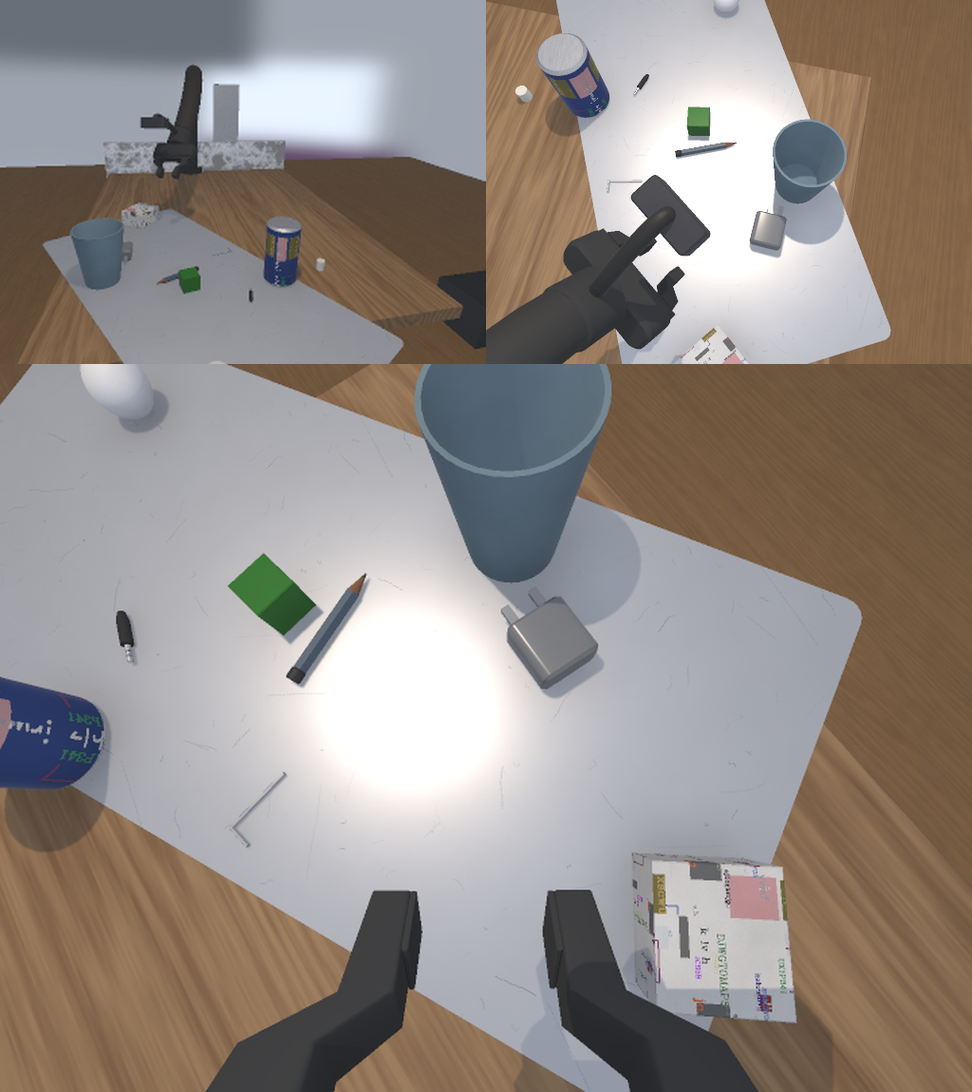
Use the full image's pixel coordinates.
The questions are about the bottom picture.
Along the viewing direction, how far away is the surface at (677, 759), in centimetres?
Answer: ~26.0 centimetres
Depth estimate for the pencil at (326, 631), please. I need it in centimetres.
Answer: ~28.2 centimetres
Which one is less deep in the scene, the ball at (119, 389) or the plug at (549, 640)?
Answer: the plug
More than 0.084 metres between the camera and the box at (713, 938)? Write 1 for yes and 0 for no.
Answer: 1
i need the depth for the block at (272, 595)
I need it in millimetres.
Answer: ~264 millimetres
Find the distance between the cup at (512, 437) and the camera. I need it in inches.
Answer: ~9.9 inches
